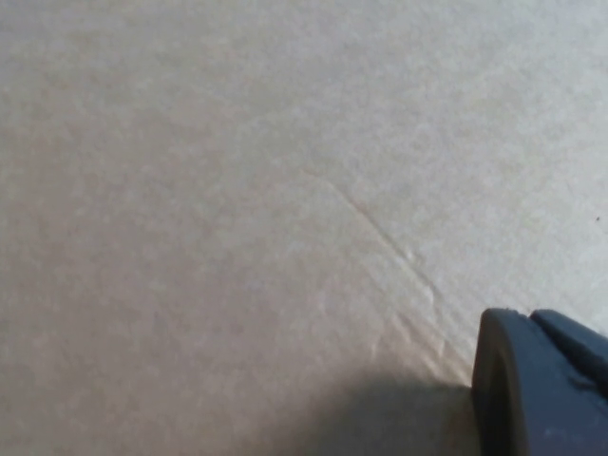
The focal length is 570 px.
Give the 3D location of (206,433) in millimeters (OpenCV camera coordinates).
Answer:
(-17, 38, 110)

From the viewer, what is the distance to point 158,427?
0.359 ft

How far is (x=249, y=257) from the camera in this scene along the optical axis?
13.1 centimetres

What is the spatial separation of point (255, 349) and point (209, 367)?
10 mm

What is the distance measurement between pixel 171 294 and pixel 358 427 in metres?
0.047

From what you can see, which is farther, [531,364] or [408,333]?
[408,333]

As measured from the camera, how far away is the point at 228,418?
112 millimetres

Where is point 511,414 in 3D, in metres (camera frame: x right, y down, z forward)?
(0.030, 0.025, 0.081)

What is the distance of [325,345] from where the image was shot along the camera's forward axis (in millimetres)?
123

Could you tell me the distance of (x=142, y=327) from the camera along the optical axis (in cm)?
11.9

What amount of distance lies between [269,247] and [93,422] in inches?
2.03

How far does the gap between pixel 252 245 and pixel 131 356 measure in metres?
0.036

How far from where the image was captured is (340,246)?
0.449 ft

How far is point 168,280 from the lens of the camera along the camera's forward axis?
4.91 inches

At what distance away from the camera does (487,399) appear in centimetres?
10.7

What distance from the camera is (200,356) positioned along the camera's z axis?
11.7cm

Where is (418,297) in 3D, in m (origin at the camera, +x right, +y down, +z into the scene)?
(0.028, 0.014, 0.133)

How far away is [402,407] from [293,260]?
40 millimetres
